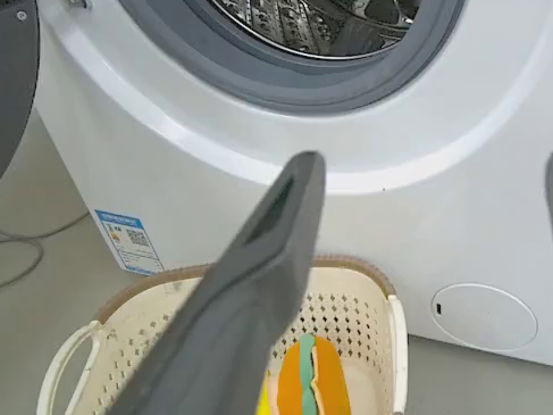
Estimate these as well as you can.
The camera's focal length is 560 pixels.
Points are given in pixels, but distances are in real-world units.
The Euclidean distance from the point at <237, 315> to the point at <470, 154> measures 16 inches.
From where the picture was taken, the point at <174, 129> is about 24 inches away.
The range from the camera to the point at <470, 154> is 18 inches.
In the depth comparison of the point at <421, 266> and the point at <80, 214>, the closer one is the point at <421, 266>.
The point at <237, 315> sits 3 inches from the camera.
